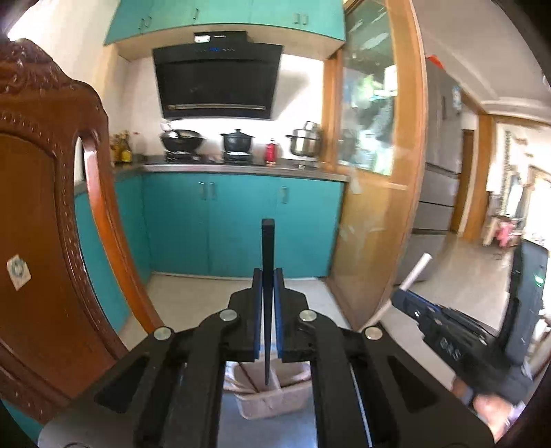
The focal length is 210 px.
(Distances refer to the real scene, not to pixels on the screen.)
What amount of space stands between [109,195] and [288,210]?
112.7 centimetres

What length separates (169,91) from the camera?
1238 mm

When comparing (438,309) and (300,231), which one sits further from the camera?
(300,231)

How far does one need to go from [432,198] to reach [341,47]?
1.335 m

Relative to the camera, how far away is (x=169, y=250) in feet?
4.239

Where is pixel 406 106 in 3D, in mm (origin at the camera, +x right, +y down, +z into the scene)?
(614, -508, 670)

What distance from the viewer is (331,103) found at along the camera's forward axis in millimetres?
1461

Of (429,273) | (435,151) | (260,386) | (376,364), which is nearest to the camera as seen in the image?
(376,364)

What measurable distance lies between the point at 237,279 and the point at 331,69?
1839 millimetres

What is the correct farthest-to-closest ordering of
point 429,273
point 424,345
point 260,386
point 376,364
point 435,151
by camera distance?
point 429,273 → point 435,151 → point 424,345 → point 260,386 → point 376,364

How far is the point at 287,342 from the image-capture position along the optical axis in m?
0.070

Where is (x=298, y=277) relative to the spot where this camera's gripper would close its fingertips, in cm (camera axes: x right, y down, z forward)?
(23.2, 36.4, 136.0)

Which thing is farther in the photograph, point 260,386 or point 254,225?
point 254,225

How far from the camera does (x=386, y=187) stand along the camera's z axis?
2.915 ft

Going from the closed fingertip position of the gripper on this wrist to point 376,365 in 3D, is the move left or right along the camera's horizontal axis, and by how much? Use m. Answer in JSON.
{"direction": "right", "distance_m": 0.036}

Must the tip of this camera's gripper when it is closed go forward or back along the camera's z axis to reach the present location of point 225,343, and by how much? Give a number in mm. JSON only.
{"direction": "back", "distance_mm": 62}

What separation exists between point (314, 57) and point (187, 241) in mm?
1802

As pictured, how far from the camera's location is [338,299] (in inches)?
50.73

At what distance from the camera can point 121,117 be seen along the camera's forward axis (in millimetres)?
1341

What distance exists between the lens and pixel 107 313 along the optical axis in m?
0.714

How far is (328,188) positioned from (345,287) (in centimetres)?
64.5

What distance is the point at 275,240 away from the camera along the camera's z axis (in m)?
1.362

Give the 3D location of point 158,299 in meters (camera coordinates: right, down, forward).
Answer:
(-0.668, 0.480, 1.131)

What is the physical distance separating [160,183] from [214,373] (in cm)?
128.9

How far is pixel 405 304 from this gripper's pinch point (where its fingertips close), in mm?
151

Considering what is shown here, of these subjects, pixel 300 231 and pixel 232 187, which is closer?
pixel 232 187

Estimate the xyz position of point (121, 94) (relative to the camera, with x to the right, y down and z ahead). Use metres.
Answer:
(-1.253, -1.107, 1.256)
